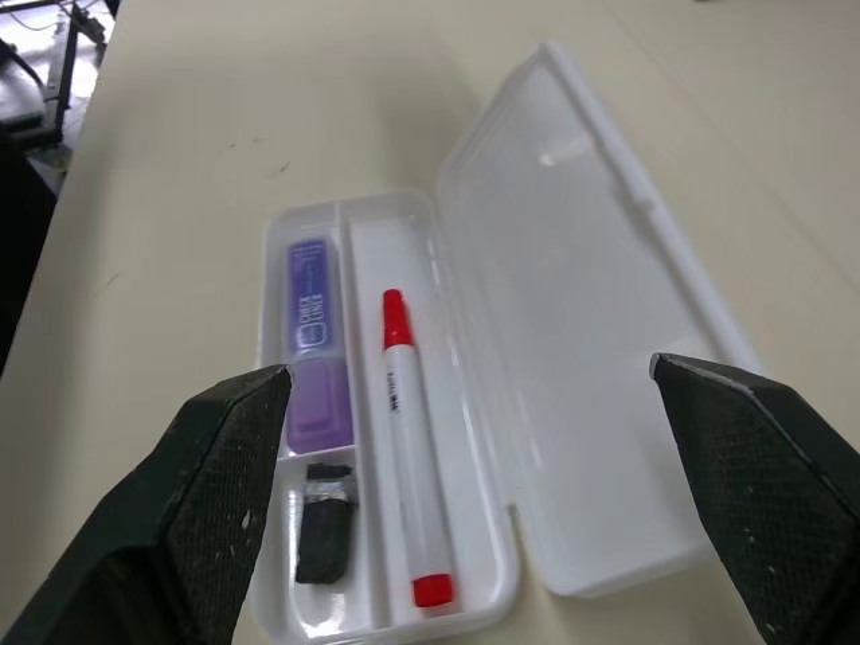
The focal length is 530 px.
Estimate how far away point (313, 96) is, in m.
0.353
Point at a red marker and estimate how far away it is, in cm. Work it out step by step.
Position in the image: (406, 458)
Opposite edges: (398, 291), (434, 608)
Size in pixels = sqrt((434 - 398)**2 + (608 - 291)**2) = 319 px
Physical size ~ 12.9 cm
Distance = focal length * physical size / size in pixels = 530 * 12.9 / 319 = 21.4 cm
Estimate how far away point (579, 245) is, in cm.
17.9
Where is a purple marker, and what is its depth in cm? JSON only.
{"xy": [312, 350], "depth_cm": 22.2}
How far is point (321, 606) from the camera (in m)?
0.176
